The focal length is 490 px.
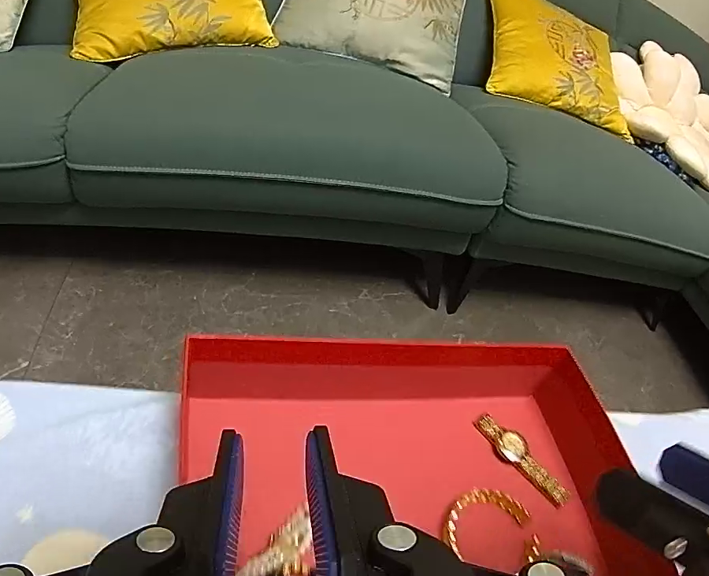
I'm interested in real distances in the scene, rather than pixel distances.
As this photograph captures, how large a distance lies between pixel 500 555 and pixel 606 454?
8.8 cm

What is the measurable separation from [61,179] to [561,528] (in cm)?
74.6

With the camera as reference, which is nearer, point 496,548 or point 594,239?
point 496,548

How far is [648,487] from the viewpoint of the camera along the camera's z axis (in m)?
0.122

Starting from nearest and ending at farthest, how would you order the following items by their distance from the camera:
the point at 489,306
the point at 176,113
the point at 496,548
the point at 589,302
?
the point at 496,548
the point at 176,113
the point at 489,306
the point at 589,302

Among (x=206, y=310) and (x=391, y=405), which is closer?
(x=391, y=405)

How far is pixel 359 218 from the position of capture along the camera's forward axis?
77.0 centimetres

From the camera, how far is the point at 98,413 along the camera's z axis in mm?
232

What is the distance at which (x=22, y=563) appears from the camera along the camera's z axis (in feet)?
0.511

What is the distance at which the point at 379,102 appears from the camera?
80.2 centimetres

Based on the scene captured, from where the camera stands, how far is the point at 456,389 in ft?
0.982

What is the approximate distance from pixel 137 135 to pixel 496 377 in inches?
22.93

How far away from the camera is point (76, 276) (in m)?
0.853

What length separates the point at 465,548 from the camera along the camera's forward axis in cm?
22.5

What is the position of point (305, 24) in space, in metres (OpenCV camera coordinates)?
(-0.087, -0.581, 0.960)

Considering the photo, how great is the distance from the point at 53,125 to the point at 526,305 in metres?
1.047

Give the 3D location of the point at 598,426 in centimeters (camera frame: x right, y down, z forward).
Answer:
(15.2, 8.0, 26.4)
